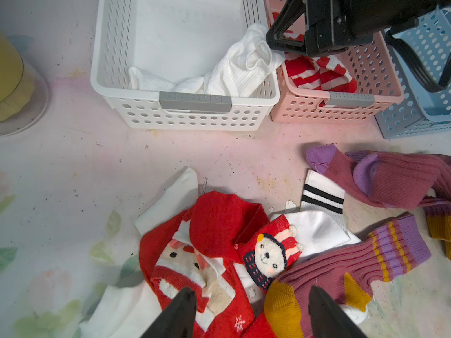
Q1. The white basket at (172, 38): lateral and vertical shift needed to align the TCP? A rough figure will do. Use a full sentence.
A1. The alignment correction needed for the white basket at (172, 38) in the gripper frame is 0.14 m left and 0.15 m up.

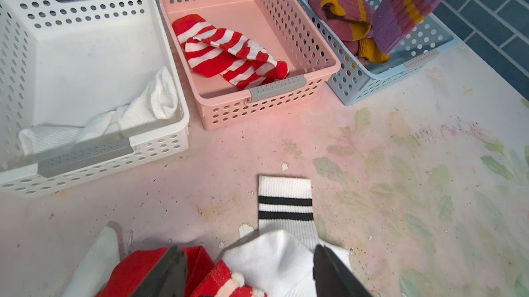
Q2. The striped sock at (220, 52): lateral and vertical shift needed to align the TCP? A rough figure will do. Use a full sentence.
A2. The alignment correction needed for the striped sock at (220, 52) in the gripper frame is 0.05 m left and 0.01 m up.

